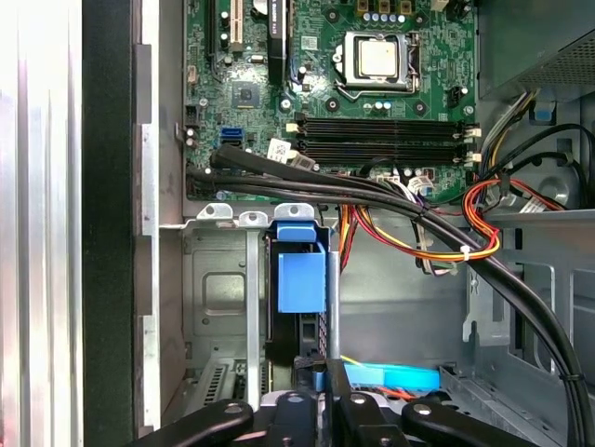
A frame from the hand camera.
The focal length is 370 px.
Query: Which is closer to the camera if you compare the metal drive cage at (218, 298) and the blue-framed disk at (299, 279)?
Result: the blue-framed disk
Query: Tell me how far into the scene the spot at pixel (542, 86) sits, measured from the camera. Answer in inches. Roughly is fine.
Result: around 12 inches
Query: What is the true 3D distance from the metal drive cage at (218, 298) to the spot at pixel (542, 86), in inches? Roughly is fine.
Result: around 13 inches
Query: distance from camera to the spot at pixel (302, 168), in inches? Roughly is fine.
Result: around 10 inches
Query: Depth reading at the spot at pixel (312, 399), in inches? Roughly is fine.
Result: around 4 inches
